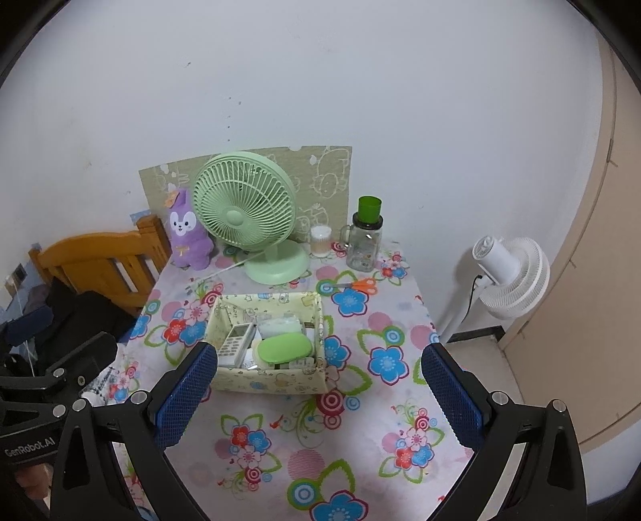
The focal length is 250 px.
In this picture, how far from the camera is the spot at (152, 379), in centimeters? Reply in plain English.
The camera is 38.7 centimeters from the spot at (152, 379).
Taking depth into account, what's the distance between the spot at (207, 419) and the spot at (340, 96), in centimeters? Reply in plain English.
Roughly 71.3 centimeters in a straight line.
closer one? the spot at (340, 96) / the spot at (207, 419)
Reply in plain English.
That would be the spot at (207, 419).
I'm checking: the spot at (257, 298) further than 55 centimeters from the camera?
No
What depth does the camera see the spot at (282, 185) at, in centimeters? Reply in plain English.
39.7 centimeters.
How far does the spot at (283, 189) lie from the point of view of this shot, in centimeters? Reply in plain English.
40.4 centimeters or so.
What's the range from the camera to the spot at (246, 368), in centimeters? Reply in plain English.
39.0 centimeters or so.
Distance from the spot at (257, 298) to the spot at (283, 189), in centimeters? Reply in plain English.
Around 19.8 centimeters.
